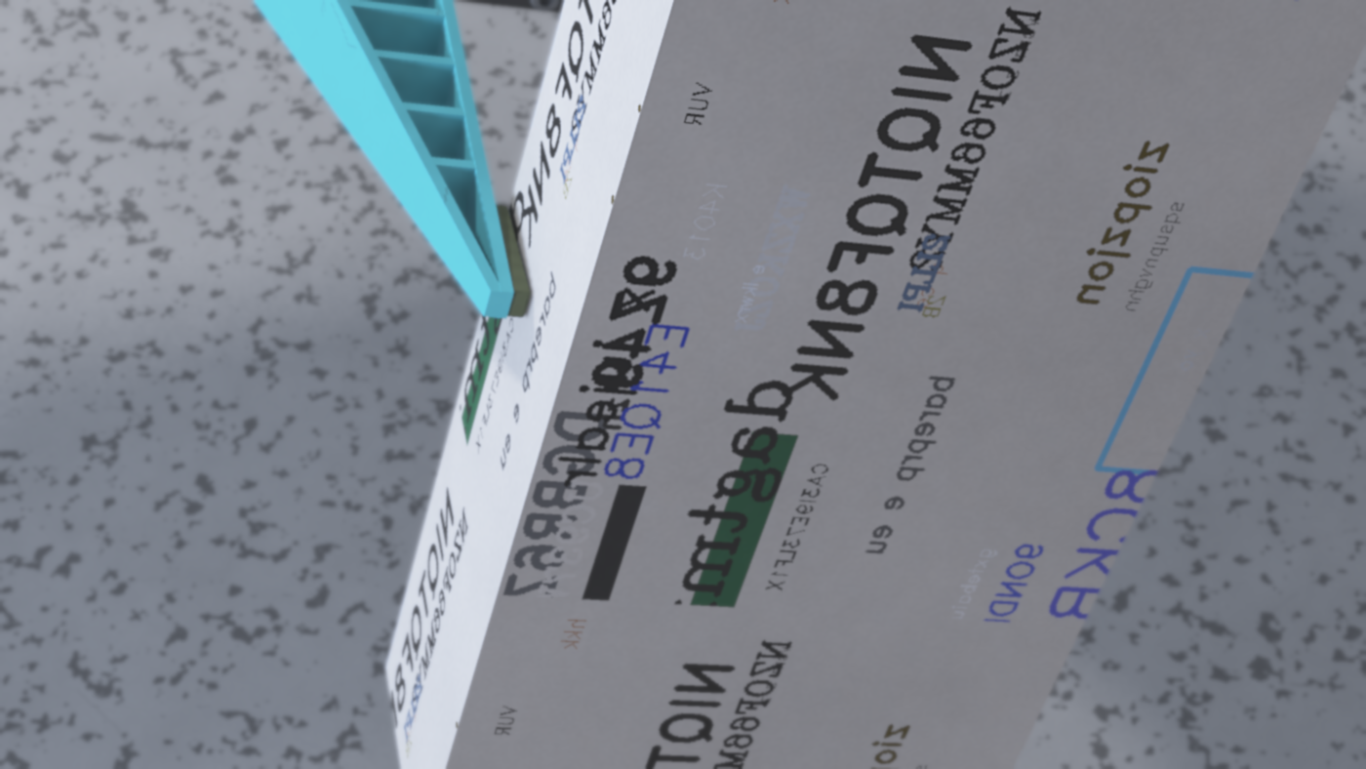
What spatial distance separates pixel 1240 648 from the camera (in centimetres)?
53.8

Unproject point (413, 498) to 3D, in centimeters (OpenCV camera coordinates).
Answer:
(-5.9, 2.5, 56.5)

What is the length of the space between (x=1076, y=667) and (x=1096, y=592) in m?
0.179

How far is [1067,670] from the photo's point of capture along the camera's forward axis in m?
0.534

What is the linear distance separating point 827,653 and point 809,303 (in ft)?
0.204

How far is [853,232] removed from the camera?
310 millimetres

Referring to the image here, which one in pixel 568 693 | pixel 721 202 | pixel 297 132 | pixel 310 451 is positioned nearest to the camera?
pixel 721 202

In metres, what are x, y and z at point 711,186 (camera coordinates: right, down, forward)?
(0.003, -0.023, 0.301)

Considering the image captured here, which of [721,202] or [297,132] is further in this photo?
[297,132]

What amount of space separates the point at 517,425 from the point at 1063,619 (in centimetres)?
8.4

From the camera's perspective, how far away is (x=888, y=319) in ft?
1.049

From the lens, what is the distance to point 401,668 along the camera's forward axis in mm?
388

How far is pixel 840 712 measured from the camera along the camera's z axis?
0.365 m

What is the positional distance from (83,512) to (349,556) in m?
0.060

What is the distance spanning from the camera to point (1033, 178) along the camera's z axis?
1.016 ft

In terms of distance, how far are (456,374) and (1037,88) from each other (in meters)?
0.305

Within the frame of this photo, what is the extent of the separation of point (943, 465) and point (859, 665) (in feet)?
0.121

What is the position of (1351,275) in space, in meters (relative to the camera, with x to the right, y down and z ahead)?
(0.157, -0.026, 0.611)

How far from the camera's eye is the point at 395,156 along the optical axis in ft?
1.151

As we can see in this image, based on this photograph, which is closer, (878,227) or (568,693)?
(878,227)

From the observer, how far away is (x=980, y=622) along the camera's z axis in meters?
0.359

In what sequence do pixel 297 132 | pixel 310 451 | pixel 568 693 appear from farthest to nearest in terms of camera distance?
pixel 297 132 > pixel 310 451 > pixel 568 693
